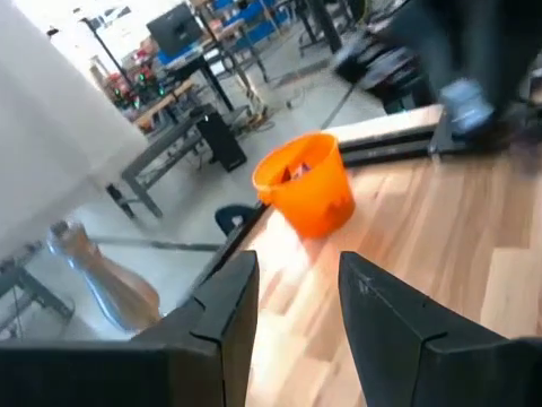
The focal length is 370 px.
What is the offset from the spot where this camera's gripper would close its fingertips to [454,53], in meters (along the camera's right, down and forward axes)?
(0.085, -0.097, 0.079)

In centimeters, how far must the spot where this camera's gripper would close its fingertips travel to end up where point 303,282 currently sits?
41.6

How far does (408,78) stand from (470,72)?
0.076m

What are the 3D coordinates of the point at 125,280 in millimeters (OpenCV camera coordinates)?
(-163, 87, 407)

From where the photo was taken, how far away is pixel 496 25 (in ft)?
0.549

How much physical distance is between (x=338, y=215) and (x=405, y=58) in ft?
1.140

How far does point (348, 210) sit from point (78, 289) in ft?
11.135

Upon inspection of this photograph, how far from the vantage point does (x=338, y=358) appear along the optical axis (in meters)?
0.390

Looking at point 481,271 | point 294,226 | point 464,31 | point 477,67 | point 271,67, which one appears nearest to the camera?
point 477,67

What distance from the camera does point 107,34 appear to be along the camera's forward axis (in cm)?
439.3

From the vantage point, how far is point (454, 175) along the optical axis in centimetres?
53.4

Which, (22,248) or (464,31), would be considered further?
(22,248)

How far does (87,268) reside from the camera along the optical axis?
1.269 feet

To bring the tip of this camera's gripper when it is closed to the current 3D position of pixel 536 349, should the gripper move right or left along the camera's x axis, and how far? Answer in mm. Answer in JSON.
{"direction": "right", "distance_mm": 19}

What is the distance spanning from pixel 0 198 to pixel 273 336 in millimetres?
335

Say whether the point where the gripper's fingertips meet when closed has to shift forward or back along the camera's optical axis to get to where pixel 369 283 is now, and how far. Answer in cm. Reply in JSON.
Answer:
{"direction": "back", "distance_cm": 2.7}

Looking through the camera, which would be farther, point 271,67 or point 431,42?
point 271,67

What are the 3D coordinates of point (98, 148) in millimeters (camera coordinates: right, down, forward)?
(-137, -43, 289)

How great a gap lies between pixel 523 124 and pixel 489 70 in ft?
1.434

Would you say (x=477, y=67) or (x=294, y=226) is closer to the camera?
(x=477, y=67)

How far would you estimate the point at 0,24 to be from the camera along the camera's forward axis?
0.266m

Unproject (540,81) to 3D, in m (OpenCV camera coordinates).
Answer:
(0.450, -0.203, 0.609)

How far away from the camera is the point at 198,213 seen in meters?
3.386

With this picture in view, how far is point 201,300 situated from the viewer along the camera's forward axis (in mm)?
73

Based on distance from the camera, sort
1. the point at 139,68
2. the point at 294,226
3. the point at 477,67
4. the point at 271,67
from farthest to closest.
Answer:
the point at 271,67, the point at 139,68, the point at 294,226, the point at 477,67

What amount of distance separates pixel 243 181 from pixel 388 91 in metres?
3.220

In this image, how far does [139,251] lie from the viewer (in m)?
3.332
